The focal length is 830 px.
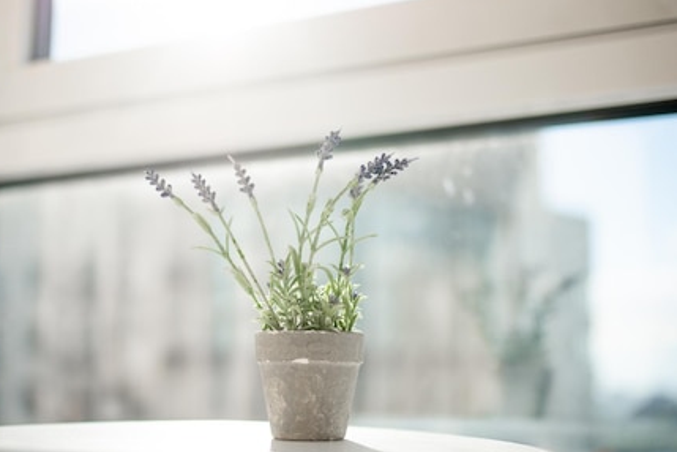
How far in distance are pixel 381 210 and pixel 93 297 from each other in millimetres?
571

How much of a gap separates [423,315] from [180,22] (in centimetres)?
70

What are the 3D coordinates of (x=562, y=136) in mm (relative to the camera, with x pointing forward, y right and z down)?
(1234, 326, -129)

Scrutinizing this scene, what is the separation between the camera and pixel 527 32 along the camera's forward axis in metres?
1.19

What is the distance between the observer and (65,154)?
4.74 feet

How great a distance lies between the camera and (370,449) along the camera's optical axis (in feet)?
2.27

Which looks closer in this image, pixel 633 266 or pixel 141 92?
pixel 633 266

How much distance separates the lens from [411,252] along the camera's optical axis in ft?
4.30

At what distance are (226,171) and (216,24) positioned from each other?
271mm

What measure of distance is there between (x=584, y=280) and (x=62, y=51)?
106 centimetres

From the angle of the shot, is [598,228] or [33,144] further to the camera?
[33,144]

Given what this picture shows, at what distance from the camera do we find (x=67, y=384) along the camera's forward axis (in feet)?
4.96

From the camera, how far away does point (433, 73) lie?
47.8 inches

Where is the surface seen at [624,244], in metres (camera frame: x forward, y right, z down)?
(1.18, 0.40, 0.03)

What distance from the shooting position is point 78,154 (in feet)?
4.71

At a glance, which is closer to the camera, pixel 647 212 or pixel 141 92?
pixel 647 212

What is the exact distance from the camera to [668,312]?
1152 millimetres

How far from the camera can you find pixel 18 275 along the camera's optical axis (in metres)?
1.59

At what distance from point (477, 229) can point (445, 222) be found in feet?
0.18

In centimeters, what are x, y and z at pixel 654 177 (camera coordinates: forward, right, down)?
(119, 44, -7)

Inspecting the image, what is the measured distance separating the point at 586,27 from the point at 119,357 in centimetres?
95
